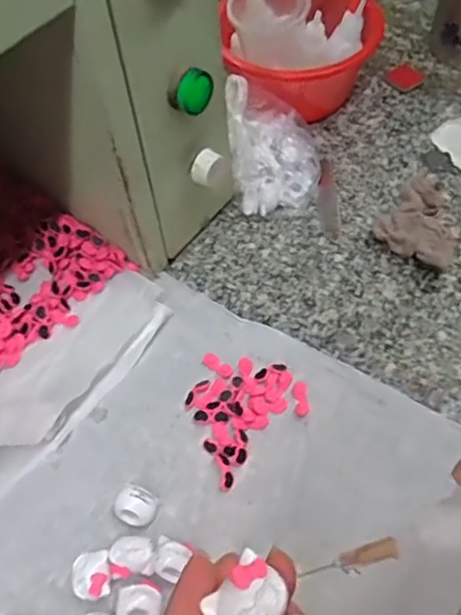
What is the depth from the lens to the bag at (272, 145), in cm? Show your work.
Opposite edges: (243, 77), (259, 214)
True size across the line of sight ≈ 11.7 cm
Size in the image = √((259 - 243)² + (214 - 77)²) = 138 px
Focal length ≈ 620 px
Depth = focal length × true size / size in the image = 620 × 11.7 / 138 = 52.6 cm
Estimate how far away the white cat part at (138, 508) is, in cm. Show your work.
Opposite edges: (117, 495), (155, 517)
True size across the line of sight ≈ 2.7 cm
Size in the image = √((155 - 117)² + (517 - 495)²) = 44 px
Depth = focal length × true size / size in the image = 620 × 2.7 / 44 = 38.0 cm
